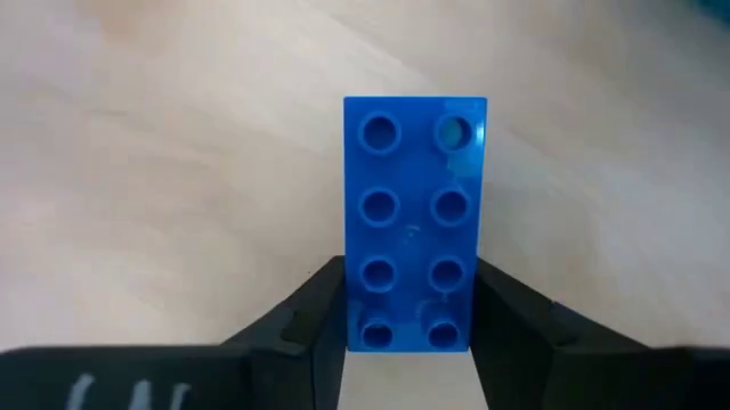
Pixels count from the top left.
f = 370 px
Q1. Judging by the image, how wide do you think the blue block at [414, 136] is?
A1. I'd say 0.031 m.

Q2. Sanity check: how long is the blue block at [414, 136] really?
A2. close to 0.060 m

